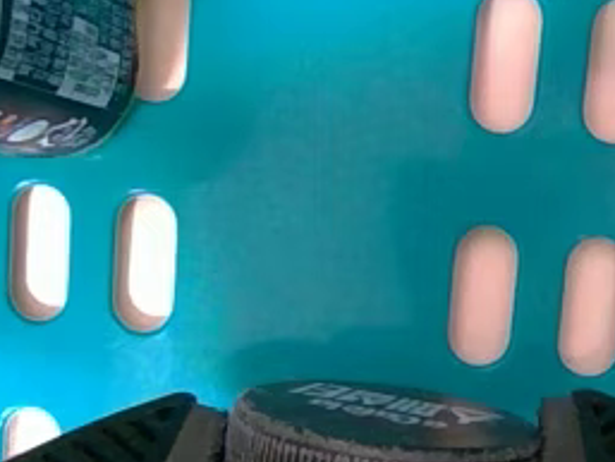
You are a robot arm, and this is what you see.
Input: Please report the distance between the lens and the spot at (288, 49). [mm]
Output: 156 millimetres
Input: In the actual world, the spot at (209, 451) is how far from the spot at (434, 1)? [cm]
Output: 8.1 centimetres
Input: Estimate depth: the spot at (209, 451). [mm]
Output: 113 millimetres
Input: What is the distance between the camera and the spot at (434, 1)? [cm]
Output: 15.2 centimetres
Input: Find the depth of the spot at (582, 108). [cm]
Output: 14.8 centimetres
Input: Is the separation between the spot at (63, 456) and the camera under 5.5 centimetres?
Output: No
